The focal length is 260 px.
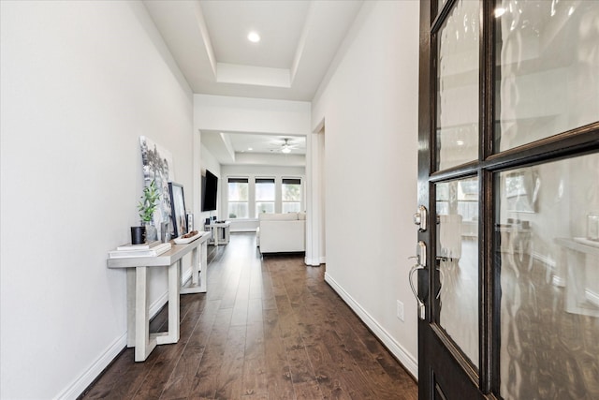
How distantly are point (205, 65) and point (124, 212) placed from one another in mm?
2237

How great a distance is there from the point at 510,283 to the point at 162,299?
3.01 m

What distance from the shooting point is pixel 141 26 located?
232cm

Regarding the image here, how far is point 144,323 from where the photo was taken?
1.81m

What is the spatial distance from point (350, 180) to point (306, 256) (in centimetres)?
221

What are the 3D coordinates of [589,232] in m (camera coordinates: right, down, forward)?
(0.44, 0.05, 0.40)

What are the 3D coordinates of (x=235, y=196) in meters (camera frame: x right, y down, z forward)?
(-2.41, -0.14, 9.85)

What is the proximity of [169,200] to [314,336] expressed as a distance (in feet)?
6.29

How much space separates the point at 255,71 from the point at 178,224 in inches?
97.1

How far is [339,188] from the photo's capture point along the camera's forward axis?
310 centimetres

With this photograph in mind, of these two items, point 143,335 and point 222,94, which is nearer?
point 143,335

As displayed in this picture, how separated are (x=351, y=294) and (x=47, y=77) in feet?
8.95

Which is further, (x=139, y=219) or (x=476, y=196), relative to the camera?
(x=139, y=219)

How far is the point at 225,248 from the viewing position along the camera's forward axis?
20.6ft

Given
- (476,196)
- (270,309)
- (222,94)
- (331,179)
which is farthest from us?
(222,94)

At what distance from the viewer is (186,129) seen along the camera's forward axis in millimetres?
3725

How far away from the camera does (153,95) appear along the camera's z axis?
2.56m

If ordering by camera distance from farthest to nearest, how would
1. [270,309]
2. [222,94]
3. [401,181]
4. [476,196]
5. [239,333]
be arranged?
[222,94], [270,309], [239,333], [401,181], [476,196]

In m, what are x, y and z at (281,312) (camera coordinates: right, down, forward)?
(-0.18, 1.10, 2.56)

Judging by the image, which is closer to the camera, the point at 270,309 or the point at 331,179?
the point at 270,309

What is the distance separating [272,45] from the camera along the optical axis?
3.31 m

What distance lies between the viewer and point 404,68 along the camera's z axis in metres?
1.73

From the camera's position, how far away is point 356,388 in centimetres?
152
